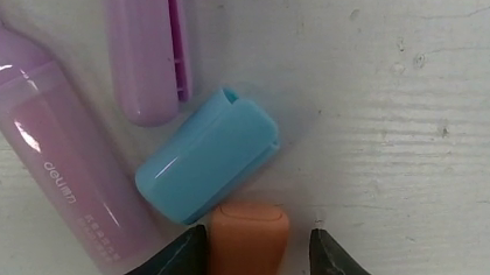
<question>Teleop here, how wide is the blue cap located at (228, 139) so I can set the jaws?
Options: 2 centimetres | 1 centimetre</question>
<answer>2 centimetres</answer>
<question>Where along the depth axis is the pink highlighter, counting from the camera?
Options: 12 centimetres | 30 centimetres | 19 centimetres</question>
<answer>12 centimetres</answer>
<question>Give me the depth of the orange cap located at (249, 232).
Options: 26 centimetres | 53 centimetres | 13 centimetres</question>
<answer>13 centimetres</answer>
